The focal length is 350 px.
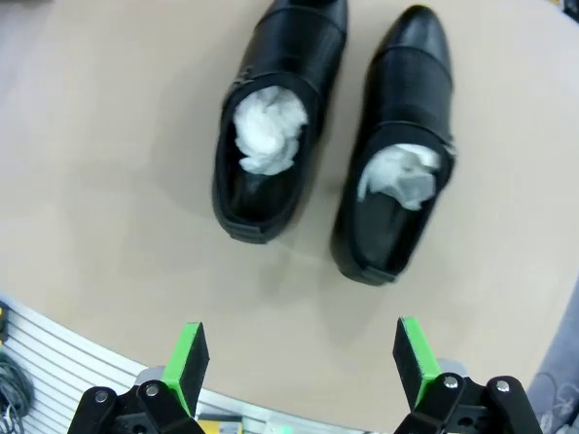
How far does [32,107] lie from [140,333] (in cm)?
29.6

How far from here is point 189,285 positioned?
0.34 m

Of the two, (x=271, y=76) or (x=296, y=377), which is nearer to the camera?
(x=271, y=76)

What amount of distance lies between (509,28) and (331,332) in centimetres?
40.8

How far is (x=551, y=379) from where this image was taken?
51.76 inches

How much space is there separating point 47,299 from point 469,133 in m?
0.52

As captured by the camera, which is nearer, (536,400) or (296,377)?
(296,377)

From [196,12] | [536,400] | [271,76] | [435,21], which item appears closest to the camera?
[271,76]

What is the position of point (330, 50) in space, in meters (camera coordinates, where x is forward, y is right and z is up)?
(0.282, 0.035, 0.145)

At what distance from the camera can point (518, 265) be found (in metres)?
0.34

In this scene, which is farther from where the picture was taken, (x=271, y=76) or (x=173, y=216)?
(x=173, y=216)

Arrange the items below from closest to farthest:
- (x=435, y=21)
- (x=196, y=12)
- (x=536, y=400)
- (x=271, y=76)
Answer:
(x=271, y=76) → (x=435, y=21) → (x=196, y=12) → (x=536, y=400)

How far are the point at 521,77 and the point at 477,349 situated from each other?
0.32 meters

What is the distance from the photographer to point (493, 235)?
0.34 m

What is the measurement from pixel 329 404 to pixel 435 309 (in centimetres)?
15.8

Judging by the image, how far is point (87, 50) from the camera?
0.32m

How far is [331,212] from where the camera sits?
33.9cm

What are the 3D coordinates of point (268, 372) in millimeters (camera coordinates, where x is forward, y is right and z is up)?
(354, -23, -166)

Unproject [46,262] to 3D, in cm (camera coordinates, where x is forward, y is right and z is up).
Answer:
(34.4, -28.6, -5.1)

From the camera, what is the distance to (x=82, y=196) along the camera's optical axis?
1.107 feet

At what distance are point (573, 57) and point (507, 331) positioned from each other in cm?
36.8

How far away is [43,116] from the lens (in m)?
0.33

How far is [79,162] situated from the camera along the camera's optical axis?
33.4 centimetres
